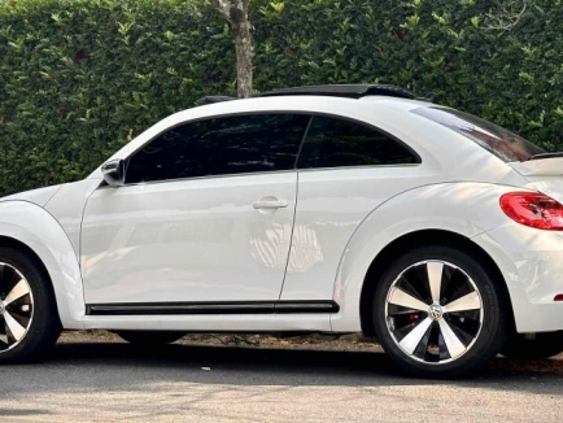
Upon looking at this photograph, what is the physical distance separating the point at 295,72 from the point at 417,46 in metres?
1.32

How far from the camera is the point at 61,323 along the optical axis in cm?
816

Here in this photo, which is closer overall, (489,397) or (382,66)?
(489,397)

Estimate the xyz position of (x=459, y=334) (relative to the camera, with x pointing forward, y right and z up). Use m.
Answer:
(6.99, 1.05, -0.72)

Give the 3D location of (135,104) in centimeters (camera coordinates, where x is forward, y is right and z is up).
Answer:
(1238, -152, 111)

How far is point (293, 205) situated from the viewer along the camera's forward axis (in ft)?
24.4

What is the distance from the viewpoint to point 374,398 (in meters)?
6.51

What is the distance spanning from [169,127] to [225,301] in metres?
1.32

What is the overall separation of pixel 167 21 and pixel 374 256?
19.1ft

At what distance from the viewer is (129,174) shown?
26.6 ft

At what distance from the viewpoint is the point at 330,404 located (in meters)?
6.36

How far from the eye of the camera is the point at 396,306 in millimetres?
7098

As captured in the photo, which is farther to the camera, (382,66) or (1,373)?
(382,66)

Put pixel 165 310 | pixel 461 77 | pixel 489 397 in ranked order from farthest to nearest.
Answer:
pixel 461 77, pixel 165 310, pixel 489 397

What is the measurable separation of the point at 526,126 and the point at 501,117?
0.79ft

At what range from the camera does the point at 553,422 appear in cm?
576

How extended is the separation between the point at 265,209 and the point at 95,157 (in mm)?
5641

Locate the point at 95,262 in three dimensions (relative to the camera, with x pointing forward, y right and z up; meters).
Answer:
(7.96, -1.24, -0.34)

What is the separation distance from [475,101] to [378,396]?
490 centimetres

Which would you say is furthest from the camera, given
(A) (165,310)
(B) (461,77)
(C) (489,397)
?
(B) (461,77)

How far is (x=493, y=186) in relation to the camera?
7062 millimetres

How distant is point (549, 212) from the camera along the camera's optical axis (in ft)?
22.8

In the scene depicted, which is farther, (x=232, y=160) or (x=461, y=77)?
(x=461, y=77)
